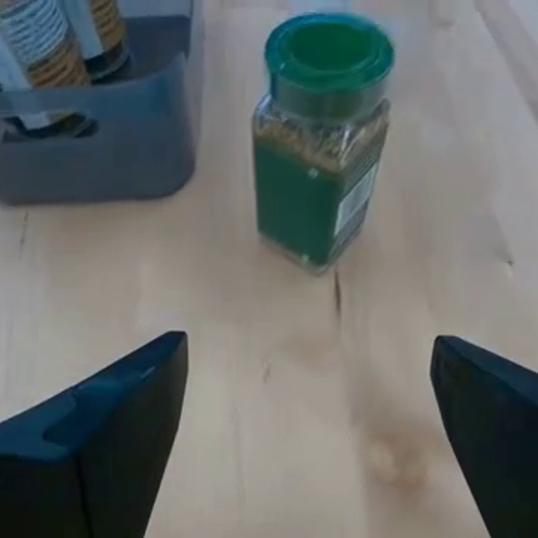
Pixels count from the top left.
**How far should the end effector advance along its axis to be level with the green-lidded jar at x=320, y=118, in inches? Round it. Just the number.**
3

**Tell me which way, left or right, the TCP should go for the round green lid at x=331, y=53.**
right

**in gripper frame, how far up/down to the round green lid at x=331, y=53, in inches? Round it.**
up: 3

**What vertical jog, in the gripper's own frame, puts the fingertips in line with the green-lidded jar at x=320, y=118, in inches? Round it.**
up: 2

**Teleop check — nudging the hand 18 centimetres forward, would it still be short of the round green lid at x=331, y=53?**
No

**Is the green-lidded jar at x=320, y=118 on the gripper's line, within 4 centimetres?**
No

